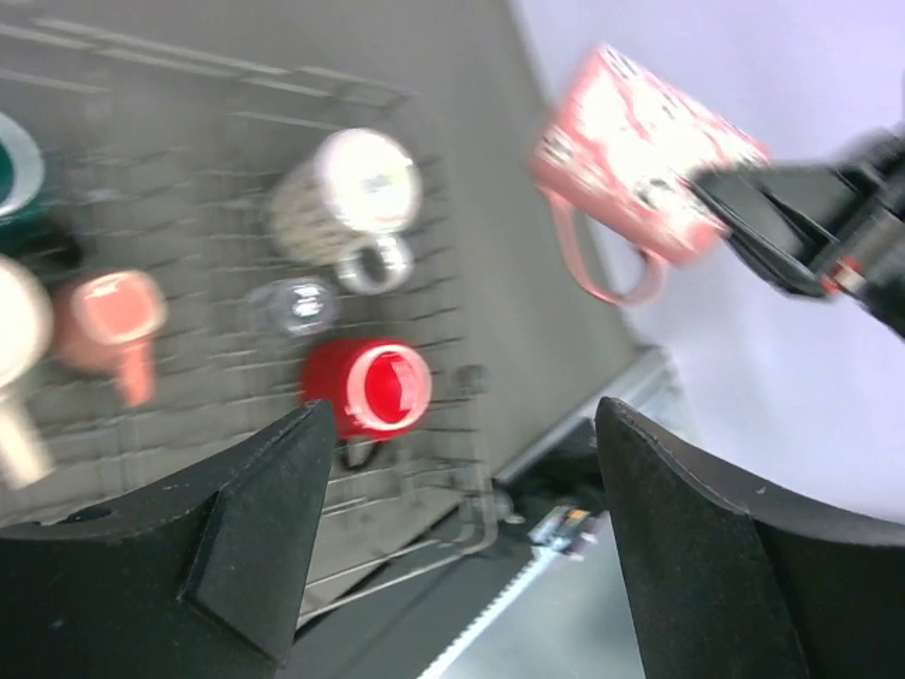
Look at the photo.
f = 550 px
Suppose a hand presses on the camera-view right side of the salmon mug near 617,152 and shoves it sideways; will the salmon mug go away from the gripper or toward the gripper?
toward the gripper
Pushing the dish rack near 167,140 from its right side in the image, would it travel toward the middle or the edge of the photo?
the edge
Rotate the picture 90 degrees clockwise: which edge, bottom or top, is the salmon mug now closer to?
bottom
